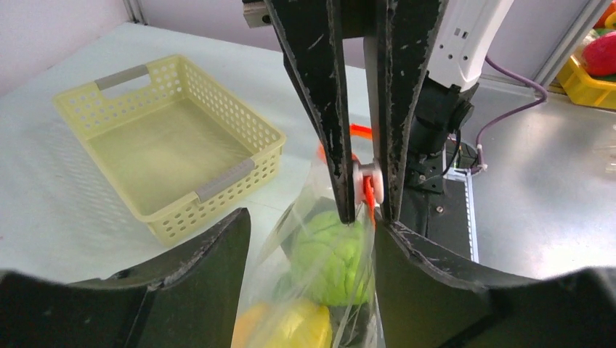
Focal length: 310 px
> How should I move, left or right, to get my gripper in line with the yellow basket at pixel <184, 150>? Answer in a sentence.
To reach the yellow basket at pixel <184, 150>, the hand has to go left.
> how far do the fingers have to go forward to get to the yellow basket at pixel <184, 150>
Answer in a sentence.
Only counting the approach direction, the yellow basket at pixel <184, 150> is forward of the fingertip plane by 27.6 cm.
